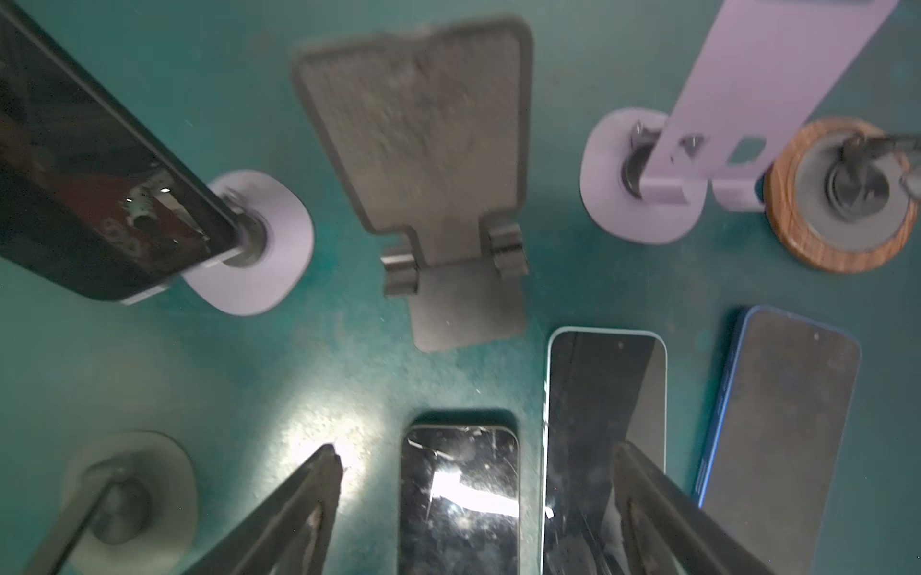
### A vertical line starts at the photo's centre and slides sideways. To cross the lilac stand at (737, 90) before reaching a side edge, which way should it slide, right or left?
right

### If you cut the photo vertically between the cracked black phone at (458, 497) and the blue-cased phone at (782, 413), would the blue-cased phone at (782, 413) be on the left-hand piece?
no

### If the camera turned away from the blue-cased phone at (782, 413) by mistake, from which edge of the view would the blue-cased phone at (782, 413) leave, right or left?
right

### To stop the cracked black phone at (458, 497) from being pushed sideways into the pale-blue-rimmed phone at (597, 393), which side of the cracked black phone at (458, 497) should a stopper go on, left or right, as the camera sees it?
right

